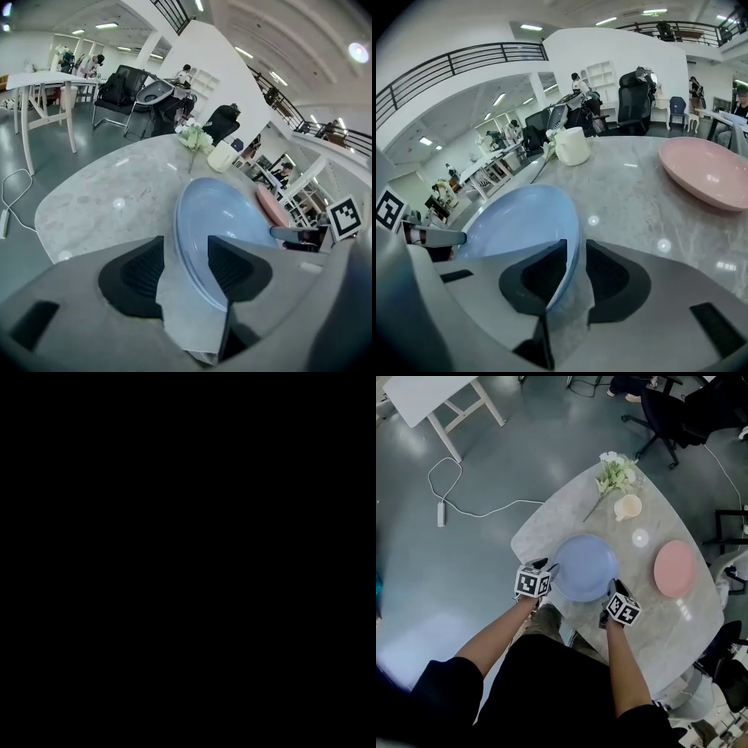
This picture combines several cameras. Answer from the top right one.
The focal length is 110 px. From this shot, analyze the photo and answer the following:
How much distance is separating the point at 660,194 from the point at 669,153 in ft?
0.430

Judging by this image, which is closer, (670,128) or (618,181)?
(618,181)

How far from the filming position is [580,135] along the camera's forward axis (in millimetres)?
271

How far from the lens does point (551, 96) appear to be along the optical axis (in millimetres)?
4168

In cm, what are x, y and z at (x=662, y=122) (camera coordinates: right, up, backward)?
(267.9, 177.3, -201.7)

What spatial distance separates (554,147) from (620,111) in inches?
54.94

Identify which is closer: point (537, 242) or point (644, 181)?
point (537, 242)

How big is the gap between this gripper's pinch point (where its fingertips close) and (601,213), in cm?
8.9

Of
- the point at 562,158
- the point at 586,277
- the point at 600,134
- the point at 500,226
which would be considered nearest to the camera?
the point at 586,277

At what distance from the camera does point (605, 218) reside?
0.537 ft

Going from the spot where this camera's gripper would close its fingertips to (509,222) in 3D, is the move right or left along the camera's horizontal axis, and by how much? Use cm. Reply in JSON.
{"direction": "left", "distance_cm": 10.1}

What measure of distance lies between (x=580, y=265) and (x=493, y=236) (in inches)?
6.12

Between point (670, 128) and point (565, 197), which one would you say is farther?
point (670, 128)

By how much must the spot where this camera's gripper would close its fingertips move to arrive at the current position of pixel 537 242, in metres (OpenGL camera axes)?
(-0.041, -0.025, -0.037)

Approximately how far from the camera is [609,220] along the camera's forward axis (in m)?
0.157

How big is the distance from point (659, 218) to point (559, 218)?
150mm

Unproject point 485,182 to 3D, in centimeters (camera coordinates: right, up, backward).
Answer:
(-212.6, 9.4, -277.1)

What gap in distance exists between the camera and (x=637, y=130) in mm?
954

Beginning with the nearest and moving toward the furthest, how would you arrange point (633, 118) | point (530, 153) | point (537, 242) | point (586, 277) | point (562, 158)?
point (586, 277)
point (537, 242)
point (562, 158)
point (633, 118)
point (530, 153)

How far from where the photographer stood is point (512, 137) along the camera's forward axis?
288.2cm

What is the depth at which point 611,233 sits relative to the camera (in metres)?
0.141

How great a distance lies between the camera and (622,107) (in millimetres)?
1113

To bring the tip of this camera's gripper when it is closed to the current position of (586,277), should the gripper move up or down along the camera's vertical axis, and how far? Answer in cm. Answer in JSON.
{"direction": "down", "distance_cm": 6.0}

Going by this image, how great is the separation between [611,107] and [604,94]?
1.944 feet

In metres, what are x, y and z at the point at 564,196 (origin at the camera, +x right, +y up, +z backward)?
(0.002, -0.015, -0.152)

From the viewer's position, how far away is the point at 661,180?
0.548ft

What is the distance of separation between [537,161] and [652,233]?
0.461m
